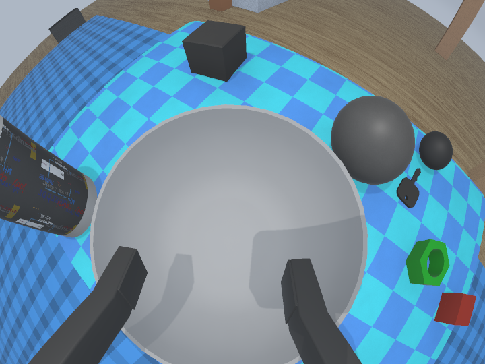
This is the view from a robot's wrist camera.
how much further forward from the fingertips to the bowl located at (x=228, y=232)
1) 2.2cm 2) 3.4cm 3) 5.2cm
3
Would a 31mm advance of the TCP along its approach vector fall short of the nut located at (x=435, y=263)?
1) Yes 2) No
2
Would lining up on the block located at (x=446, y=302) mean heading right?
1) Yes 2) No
1
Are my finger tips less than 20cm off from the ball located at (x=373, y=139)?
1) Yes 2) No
1
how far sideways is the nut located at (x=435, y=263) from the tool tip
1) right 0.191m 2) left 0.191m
1
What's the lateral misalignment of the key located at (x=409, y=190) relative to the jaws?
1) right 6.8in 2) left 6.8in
1
